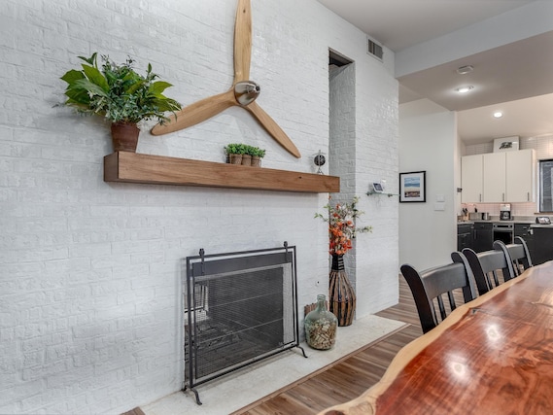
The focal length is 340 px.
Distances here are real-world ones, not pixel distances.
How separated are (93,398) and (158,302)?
55 cm

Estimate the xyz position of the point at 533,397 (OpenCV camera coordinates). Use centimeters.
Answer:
(50, 37, 69)

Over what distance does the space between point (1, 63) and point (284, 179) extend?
1.68 metres

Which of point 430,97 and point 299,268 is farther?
point 430,97

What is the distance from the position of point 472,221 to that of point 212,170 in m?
6.81

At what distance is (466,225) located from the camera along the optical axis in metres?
6.54

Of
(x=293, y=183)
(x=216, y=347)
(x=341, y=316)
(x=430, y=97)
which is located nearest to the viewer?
(x=216, y=347)

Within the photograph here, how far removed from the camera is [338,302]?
3.16 metres

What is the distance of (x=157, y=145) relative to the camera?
6.52 ft

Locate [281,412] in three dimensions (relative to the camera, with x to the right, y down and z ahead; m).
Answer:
(0.03, 1.12, 1.88)

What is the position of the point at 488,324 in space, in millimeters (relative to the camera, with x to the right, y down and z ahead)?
(676, 373, 1124)

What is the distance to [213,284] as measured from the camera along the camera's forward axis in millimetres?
2167

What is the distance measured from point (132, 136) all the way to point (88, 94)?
27 cm

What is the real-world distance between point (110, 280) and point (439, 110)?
517 centimetres

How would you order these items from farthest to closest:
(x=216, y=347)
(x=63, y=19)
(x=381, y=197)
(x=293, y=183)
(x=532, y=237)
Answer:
(x=532, y=237) → (x=381, y=197) → (x=293, y=183) → (x=216, y=347) → (x=63, y=19)

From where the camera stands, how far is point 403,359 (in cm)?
83

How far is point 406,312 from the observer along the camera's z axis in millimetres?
3704

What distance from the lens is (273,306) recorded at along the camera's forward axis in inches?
99.8

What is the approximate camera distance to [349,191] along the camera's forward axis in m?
3.49

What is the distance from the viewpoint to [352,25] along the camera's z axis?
11.3 ft

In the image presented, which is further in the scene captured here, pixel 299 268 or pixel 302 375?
pixel 299 268

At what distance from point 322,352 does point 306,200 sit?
3.96 ft

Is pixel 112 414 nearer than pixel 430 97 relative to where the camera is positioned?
Yes
